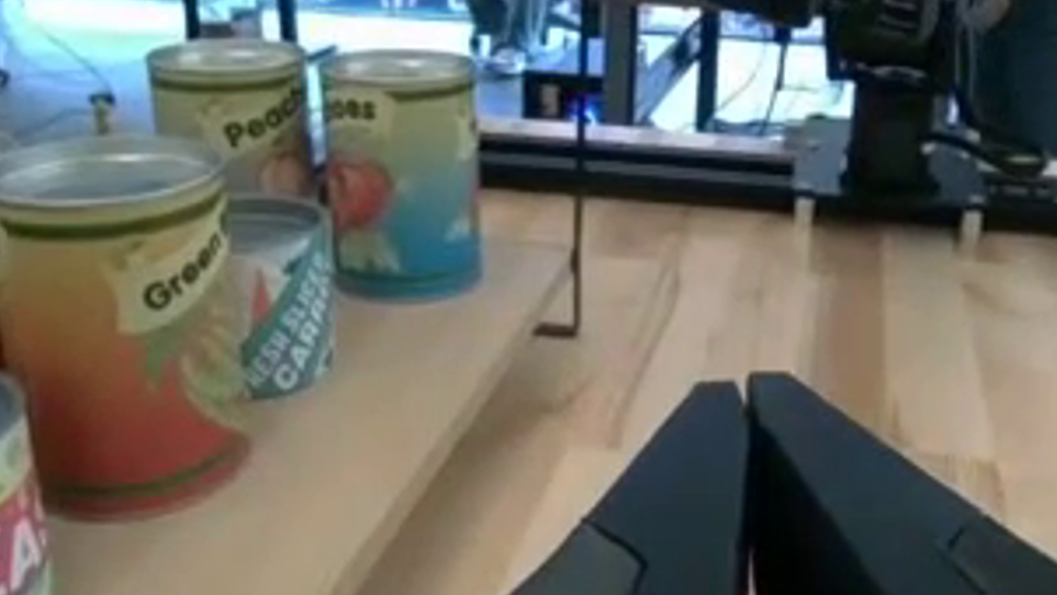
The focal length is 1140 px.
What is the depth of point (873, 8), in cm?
56.6
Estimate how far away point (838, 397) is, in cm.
52.3
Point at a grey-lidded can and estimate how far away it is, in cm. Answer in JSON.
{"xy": [278, 229], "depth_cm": 42.8}
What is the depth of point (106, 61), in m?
3.935
